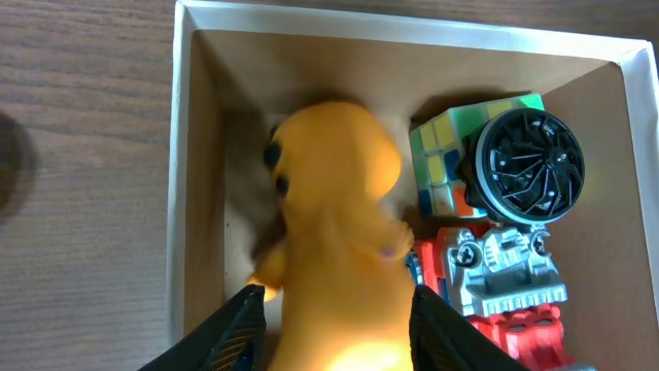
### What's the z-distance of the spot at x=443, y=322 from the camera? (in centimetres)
7.3

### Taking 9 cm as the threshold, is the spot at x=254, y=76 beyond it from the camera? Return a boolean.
true

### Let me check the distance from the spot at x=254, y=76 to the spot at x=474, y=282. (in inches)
5.5

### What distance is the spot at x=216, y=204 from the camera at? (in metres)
0.167

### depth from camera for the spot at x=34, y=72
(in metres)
0.189

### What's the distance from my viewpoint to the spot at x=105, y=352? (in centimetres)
17.8

